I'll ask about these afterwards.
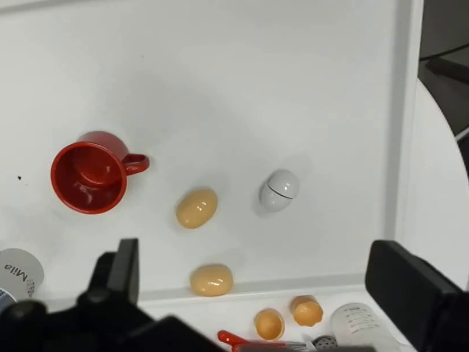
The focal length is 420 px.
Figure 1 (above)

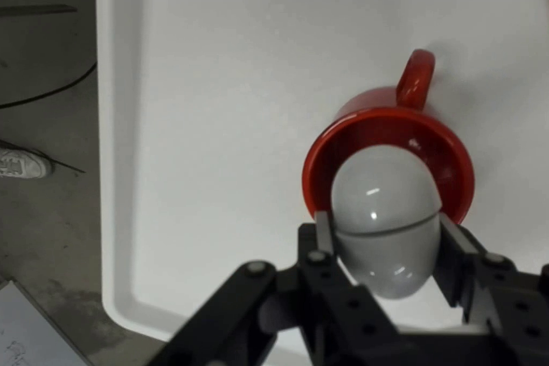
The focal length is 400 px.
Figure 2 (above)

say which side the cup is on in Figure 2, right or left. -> Right.
